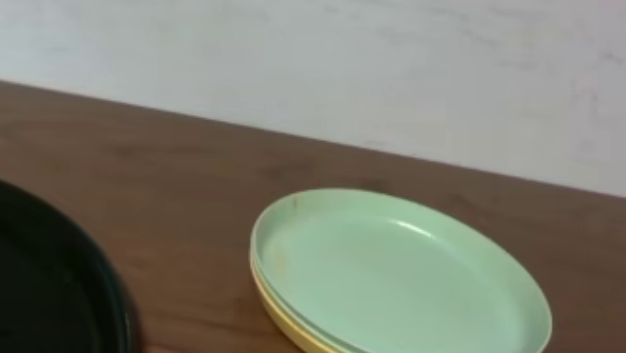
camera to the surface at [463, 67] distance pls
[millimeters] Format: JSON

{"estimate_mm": 599}

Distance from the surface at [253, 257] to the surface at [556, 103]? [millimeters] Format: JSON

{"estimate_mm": 371}

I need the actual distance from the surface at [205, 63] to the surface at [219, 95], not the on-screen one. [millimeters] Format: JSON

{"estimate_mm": 35}

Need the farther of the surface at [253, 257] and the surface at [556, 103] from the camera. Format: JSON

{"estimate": "surface at [556, 103]"}

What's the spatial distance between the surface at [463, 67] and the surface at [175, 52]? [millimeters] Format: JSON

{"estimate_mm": 267}

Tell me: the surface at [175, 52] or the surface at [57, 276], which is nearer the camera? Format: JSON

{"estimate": "surface at [57, 276]"}

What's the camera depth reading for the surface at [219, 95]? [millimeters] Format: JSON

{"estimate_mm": 604}

